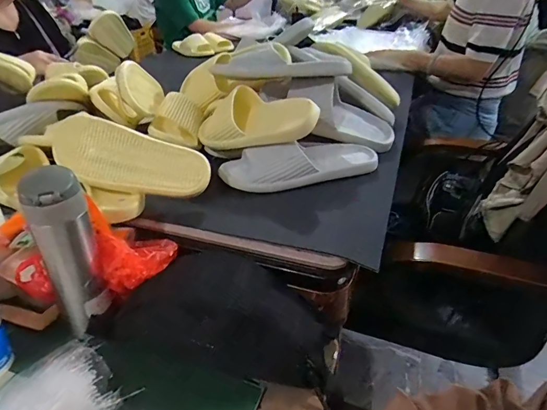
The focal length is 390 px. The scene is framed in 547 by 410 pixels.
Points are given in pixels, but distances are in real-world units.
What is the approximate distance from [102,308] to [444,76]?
1.204 meters

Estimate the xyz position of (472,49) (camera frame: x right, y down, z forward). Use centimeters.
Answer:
(55.0, -43.1, 107.7)

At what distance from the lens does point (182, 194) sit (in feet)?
1.968

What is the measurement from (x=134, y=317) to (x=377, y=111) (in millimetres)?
598

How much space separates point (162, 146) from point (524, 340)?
78.5 cm

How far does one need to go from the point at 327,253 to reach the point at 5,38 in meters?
1.256

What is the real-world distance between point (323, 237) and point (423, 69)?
92.1cm

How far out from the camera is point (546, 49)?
1621 mm

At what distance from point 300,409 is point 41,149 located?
593 mm

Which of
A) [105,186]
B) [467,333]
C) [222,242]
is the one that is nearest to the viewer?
[222,242]

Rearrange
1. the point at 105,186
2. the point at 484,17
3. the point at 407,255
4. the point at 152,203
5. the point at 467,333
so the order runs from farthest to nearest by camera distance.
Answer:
the point at 484,17 → the point at 467,333 → the point at 407,255 → the point at 152,203 → the point at 105,186

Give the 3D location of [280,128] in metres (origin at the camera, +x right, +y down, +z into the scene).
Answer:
(0.011, -0.126, 0.634)

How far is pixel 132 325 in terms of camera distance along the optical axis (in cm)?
49.6

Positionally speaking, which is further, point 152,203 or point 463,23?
point 463,23

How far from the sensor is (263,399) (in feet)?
1.460

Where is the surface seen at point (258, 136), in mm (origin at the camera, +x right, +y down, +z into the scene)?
(-26, -115, 654)

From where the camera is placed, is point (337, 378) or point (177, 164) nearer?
point (177, 164)

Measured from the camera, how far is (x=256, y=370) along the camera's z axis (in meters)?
0.466

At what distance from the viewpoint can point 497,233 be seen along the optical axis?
81.9cm

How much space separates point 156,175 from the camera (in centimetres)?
60.3

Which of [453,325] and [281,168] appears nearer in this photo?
[281,168]

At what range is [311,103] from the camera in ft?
2.068

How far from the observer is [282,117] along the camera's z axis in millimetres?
626
